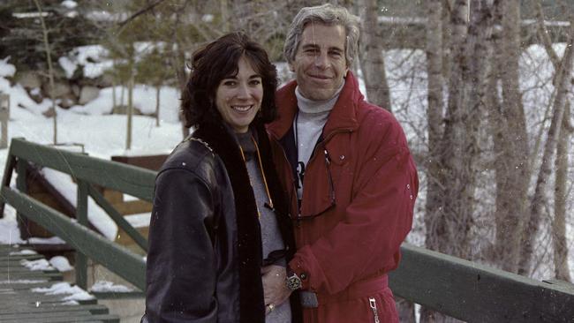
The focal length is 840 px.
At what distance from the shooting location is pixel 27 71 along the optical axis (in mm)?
23078

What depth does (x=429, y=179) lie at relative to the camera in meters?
9.34

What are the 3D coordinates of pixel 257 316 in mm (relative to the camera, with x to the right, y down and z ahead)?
(-82, 429, 2330)

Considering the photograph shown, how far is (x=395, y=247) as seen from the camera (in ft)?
8.21

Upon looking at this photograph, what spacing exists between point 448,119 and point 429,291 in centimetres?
651

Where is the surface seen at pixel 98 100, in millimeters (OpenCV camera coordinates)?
(-5714, -1860, 25516)

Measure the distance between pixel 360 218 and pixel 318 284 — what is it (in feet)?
0.75

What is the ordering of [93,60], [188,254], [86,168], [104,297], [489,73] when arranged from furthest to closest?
1. [93,60]
2. [489,73]
3. [104,297]
4. [86,168]
5. [188,254]

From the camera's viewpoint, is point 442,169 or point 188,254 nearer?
point 188,254

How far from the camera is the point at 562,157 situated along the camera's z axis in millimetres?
9633

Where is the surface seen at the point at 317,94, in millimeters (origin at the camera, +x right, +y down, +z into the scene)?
(97, -212, 2676)

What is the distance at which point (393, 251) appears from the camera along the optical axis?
2500 millimetres

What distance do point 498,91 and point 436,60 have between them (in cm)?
91

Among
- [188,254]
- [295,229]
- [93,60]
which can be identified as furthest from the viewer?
[93,60]

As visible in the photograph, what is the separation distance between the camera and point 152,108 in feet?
85.5

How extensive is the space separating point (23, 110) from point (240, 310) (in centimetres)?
2274

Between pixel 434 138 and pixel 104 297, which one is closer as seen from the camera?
pixel 104 297

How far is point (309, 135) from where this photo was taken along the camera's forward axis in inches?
105

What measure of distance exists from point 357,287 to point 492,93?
7707 mm

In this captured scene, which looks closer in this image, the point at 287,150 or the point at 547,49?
the point at 287,150

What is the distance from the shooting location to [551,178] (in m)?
10.1

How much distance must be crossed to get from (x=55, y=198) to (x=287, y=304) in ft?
22.3

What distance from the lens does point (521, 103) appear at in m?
9.60
